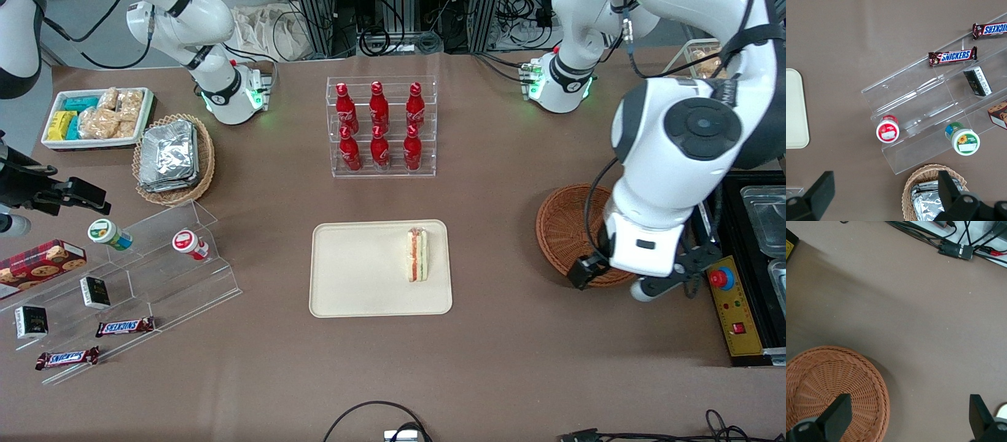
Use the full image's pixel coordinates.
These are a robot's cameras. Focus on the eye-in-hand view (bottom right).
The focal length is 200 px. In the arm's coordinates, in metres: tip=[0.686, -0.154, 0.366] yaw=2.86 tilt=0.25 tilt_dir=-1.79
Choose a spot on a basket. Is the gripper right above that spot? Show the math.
Basket: at (817, 386)
Going straight down, the gripper lands at: (923, 364)
Offset right in the image ≈ -0.271 m
Offset up in the image ≈ -0.052 m
Image right, in the arm's axes = (cos(yaw), sin(yaw)) = (cos(2.86), sin(2.86)) = (-0.961, 0.278)
Image up, in the arm's axes = (-sin(yaw), cos(yaw)) = (-0.278, -0.961)
Move = offset right × image right + offset up × image up = -0.271 × (-0.961, 0.278) + (-0.052) × (-0.278, -0.961) = (0.275, -0.025) m
New position = tip + move = (0.686, -0.154) + (0.275, -0.025) = (0.961, -0.179) m
Length of the move = √(0.275² + (-0.025)²) = 0.276 m
Lined up (within 0.02 m)? 0.276 ≥ 0.02, so no
